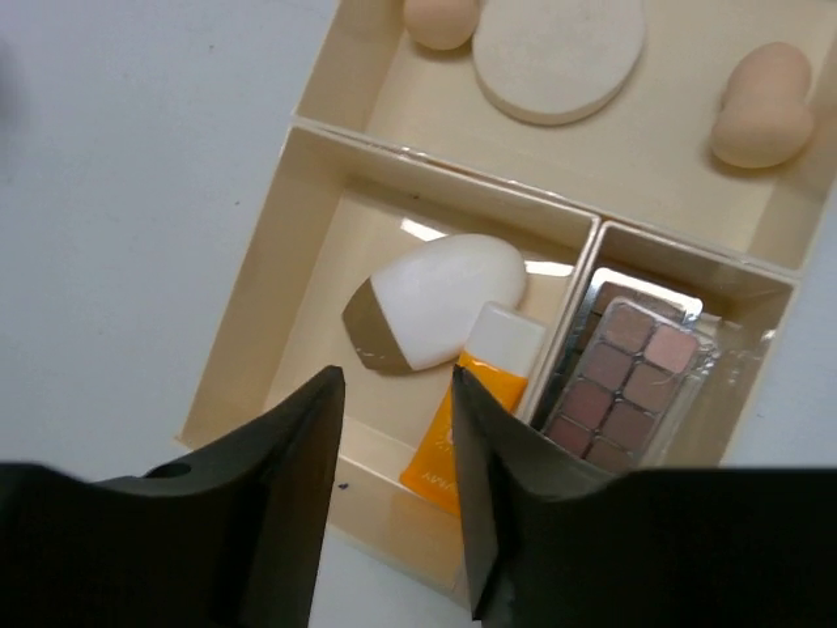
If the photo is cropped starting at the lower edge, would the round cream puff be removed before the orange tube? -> No.
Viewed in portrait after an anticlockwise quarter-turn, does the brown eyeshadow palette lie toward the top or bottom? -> Top.
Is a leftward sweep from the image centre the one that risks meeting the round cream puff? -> No.
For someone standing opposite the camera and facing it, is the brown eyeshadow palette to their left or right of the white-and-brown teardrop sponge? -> Left.
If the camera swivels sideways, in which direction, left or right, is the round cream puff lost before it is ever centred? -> Left.
